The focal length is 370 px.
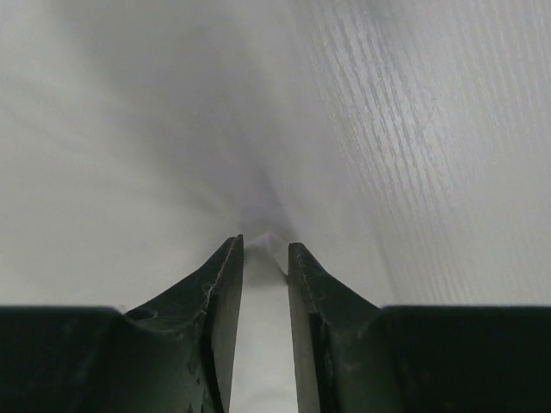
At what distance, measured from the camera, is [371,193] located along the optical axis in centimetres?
15.4

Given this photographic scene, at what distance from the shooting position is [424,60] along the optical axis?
0.442 ft

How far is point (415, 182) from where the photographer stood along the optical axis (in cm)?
15.2

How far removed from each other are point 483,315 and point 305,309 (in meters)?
0.055

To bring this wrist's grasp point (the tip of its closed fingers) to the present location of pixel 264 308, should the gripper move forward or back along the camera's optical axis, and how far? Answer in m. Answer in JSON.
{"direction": "forward", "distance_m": 0.028}

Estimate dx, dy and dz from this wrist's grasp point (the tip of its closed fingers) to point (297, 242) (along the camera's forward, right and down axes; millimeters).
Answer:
(14, 14, -2)

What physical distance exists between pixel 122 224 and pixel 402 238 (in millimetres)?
122

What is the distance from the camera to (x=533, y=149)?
14.7cm

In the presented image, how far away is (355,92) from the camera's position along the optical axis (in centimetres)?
13.9

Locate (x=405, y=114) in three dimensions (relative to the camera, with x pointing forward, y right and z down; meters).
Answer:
(0.142, 0.050, -0.035)

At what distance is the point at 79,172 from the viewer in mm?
152

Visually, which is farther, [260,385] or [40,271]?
[260,385]

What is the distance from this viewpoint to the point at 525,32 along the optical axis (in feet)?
0.429

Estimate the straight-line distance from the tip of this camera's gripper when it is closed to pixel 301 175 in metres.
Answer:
0.034

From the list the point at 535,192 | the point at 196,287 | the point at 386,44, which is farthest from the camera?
the point at 535,192

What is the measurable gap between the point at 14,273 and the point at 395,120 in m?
0.182

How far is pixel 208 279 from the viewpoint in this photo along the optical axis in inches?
3.93

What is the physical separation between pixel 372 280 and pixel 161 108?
0.117 metres

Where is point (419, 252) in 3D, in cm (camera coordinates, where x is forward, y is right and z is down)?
(16.5, 6.4, 2.0)

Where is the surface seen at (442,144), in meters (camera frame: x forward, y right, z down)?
(0.147, 0.066, -0.024)

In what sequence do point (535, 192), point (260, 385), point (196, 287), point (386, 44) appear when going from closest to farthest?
point (196, 287)
point (386, 44)
point (535, 192)
point (260, 385)

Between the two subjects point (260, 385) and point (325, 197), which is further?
point (260, 385)

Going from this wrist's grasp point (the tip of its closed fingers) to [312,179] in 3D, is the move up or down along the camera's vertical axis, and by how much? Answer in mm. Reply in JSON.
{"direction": "up", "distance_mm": 28}

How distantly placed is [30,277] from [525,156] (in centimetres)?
22.2

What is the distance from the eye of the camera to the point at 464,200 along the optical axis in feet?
0.510

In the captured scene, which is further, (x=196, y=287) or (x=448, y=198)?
(x=448, y=198)

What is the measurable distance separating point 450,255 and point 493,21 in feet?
0.306
